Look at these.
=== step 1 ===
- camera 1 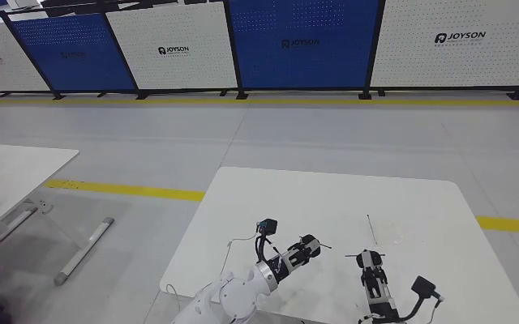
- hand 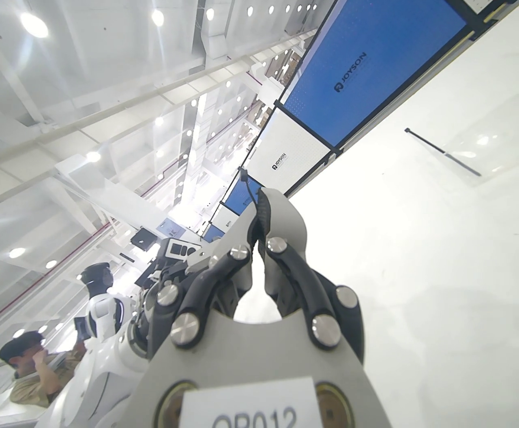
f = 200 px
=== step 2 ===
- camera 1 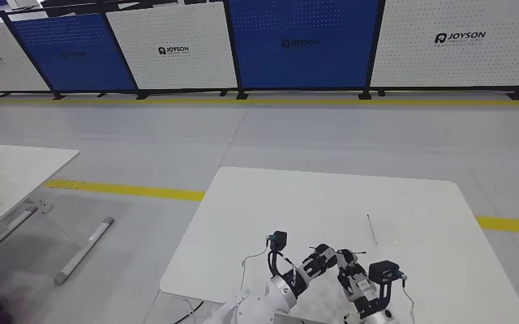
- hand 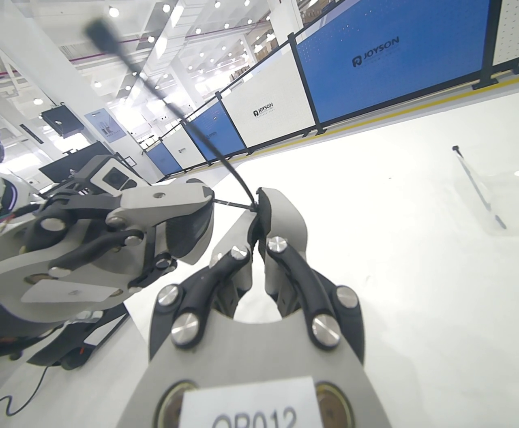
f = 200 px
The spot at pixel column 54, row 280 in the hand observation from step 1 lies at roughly 6.6 m from the camera.
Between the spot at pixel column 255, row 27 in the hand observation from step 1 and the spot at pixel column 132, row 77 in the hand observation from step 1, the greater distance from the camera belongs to the spot at pixel column 255, row 27 in the hand observation from step 1.
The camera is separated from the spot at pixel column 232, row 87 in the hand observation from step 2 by 2.6 m.
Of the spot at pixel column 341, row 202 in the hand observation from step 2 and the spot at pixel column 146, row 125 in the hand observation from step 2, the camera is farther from the spot at pixel column 146, row 125 in the hand observation from step 2.
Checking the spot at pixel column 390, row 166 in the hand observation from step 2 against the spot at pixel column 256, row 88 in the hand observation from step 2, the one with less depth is the spot at pixel column 390, row 166 in the hand observation from step 2.
